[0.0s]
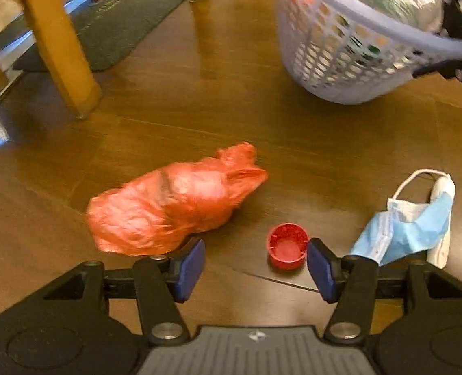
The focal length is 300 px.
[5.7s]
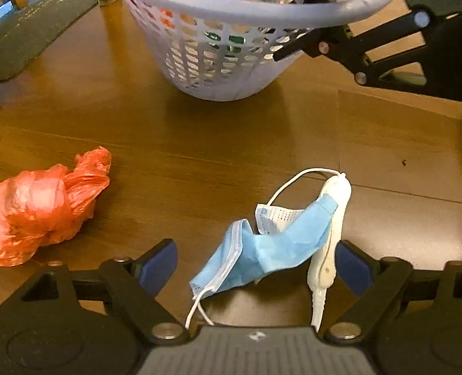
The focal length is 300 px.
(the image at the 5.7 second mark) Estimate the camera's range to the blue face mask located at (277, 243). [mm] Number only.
181
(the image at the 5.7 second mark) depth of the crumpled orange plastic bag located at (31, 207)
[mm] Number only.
187
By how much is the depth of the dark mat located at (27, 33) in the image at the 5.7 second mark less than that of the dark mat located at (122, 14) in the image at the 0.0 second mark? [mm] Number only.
104
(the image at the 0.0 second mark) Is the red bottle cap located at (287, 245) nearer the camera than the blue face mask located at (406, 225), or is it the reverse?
blue face mask
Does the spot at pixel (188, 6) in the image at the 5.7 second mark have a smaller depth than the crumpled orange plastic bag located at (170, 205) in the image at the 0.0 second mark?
yep
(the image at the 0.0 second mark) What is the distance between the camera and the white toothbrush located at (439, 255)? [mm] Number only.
214
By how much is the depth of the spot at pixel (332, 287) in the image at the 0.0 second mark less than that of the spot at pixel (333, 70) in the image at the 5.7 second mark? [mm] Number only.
269
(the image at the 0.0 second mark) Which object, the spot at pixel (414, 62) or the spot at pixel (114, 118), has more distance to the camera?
spot at pixel (114, 118)
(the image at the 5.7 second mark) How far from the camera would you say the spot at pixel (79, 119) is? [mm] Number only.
318
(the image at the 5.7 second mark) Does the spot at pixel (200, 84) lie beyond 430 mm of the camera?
nope
